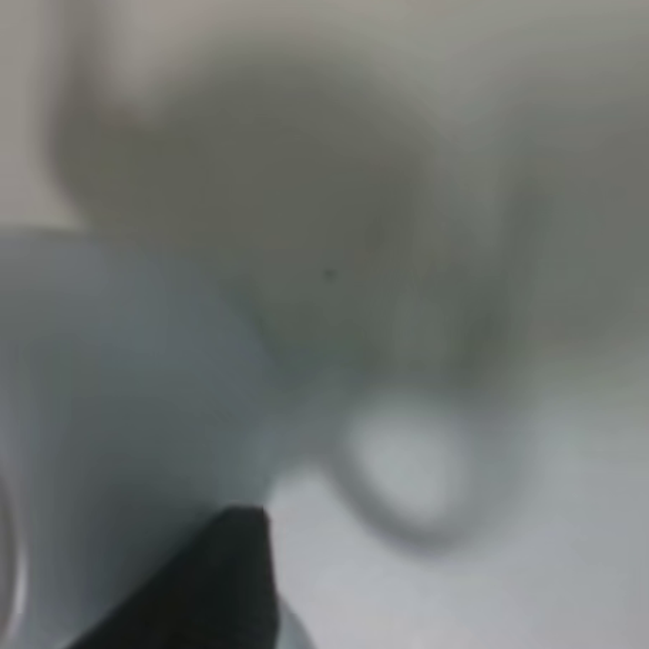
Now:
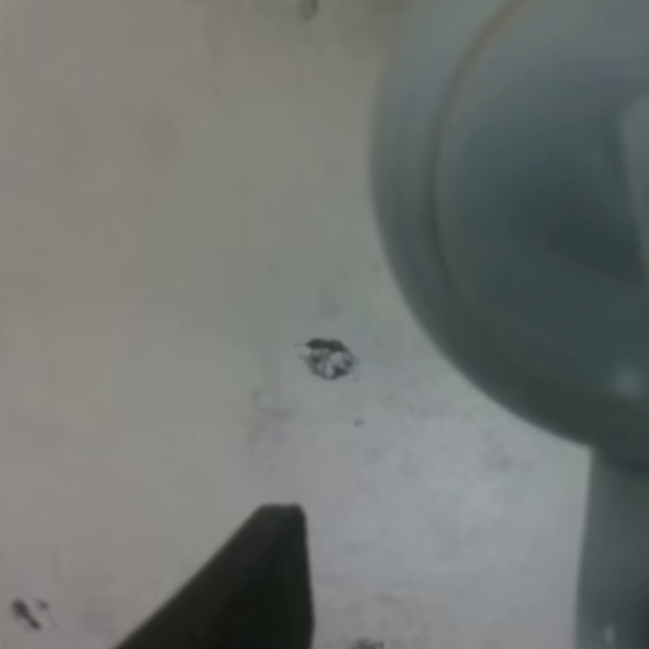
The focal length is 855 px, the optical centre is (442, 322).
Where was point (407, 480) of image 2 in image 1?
out of view
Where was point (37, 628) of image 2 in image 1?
out of view
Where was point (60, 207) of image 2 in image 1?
out of view
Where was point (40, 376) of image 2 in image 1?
out of view
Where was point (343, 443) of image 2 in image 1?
out of view
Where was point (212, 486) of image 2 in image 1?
out of view
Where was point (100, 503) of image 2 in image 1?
out of view
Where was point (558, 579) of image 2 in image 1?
out of view
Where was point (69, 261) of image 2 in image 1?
out of view
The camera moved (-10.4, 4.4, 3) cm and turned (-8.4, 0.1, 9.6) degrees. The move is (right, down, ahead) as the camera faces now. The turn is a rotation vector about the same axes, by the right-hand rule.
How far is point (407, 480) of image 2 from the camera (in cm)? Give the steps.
Same point in image 1: out of view, so can't triangulate
Depth by eye: about 17.8 cm
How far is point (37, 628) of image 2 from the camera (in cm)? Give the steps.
Same point in image 1: out of view, so can't triangulate
Depth by eye: about 20.9 cm
